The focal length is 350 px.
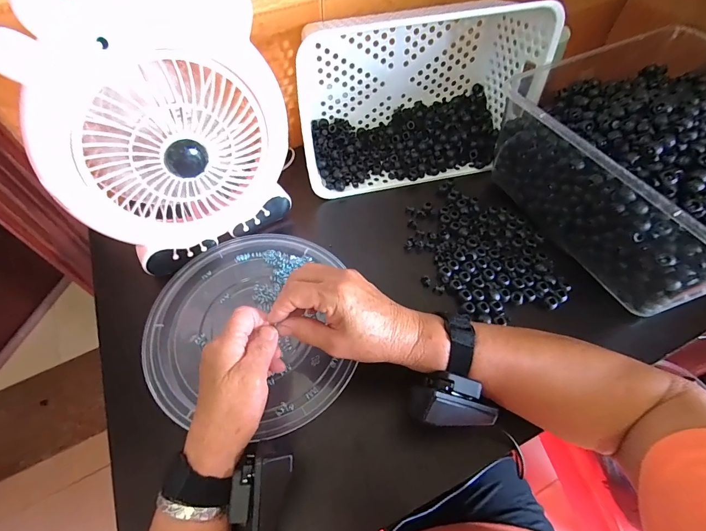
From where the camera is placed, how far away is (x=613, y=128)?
383 mm

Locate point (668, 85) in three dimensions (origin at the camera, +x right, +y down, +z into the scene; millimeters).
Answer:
(402, -230, 476)

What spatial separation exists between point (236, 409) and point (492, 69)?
1.820 feet

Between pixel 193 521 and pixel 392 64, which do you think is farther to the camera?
pixel 392 64

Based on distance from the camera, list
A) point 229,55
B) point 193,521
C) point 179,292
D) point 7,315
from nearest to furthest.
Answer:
point 193,521 < point 229,55 < point 179,292 < point 7,315

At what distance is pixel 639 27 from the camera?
0.663m

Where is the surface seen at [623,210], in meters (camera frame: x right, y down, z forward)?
(0.261, -0.053, 0.358)

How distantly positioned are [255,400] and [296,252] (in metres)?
0.212

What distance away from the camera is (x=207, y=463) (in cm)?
25.2

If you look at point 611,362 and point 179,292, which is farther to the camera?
point 179,292

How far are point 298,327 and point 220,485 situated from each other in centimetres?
13.0

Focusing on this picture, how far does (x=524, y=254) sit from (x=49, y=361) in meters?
1.418

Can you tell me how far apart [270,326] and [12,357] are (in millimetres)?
1306

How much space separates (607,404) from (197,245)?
440mm

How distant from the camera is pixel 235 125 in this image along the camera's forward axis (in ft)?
1.200

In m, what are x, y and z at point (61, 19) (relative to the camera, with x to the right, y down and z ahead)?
(-0.223, -0.187, 0.256)

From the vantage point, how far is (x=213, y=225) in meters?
0.431

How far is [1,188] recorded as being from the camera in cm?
40.0

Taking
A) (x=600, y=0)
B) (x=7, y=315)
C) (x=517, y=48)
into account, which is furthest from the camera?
(x=7, y=315)

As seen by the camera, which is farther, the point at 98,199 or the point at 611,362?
the point at 98,199

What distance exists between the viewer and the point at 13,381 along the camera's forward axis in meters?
1.049

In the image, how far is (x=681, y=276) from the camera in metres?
0.342

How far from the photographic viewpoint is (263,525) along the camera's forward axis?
251mm
